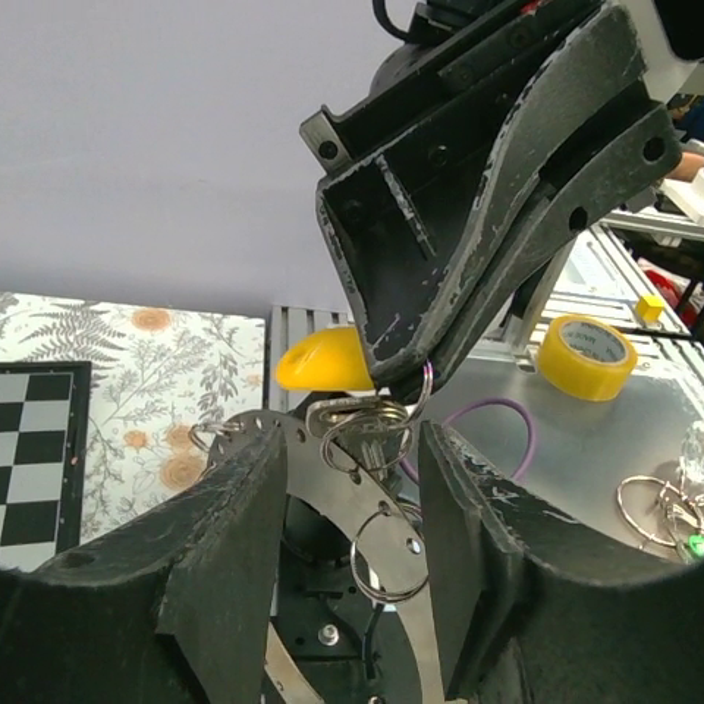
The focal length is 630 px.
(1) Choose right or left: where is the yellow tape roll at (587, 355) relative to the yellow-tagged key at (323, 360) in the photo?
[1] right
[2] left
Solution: [1]
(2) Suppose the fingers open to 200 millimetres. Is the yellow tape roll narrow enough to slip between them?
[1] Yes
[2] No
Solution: [1]
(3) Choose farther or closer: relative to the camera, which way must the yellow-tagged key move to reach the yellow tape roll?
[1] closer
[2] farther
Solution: [2]
